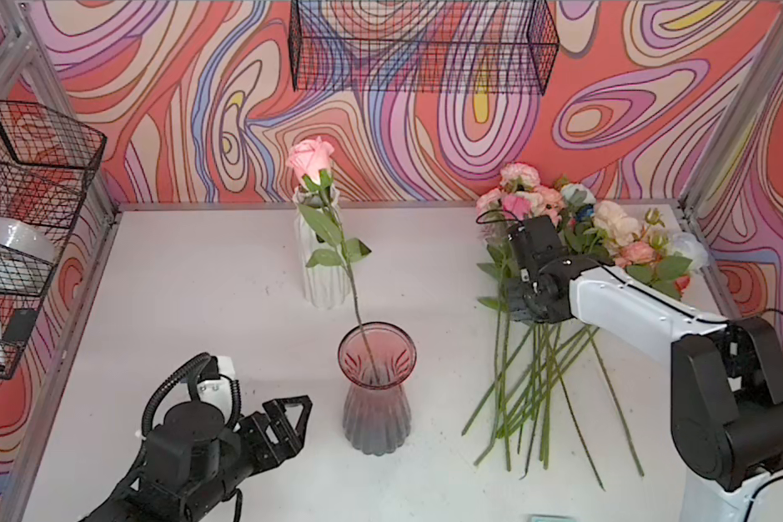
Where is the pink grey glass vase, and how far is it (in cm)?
(376, 359), 82.0 cm
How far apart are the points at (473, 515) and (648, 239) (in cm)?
58.5
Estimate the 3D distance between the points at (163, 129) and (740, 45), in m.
1.022
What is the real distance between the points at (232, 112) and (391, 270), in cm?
41.2
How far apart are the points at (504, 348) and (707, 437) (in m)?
0.484
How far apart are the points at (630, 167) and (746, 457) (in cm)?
82.5
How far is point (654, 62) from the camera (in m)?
1.060
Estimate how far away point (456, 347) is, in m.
1.018
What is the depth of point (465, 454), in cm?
90.9
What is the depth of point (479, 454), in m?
0.903
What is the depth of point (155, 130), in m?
1.137
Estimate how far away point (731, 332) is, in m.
0.558
